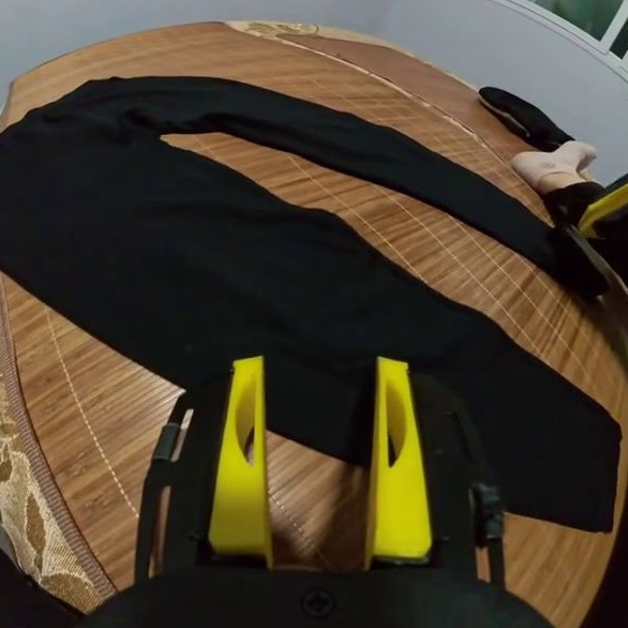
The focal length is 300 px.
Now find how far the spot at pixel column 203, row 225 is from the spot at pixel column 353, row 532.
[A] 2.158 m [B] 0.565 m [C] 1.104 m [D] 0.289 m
D
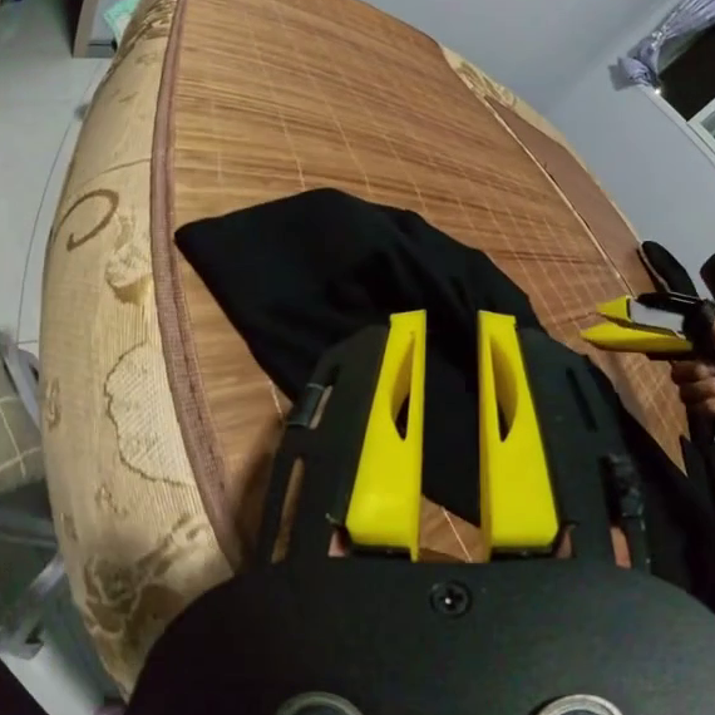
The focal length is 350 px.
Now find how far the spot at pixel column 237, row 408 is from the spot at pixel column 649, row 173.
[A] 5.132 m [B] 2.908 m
B
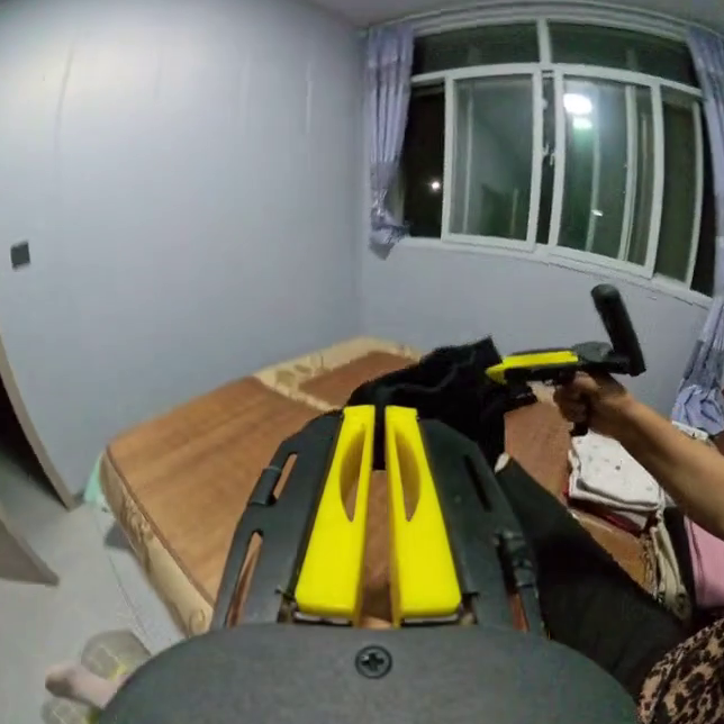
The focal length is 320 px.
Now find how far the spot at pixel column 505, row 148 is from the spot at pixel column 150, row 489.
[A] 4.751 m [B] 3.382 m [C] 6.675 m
B
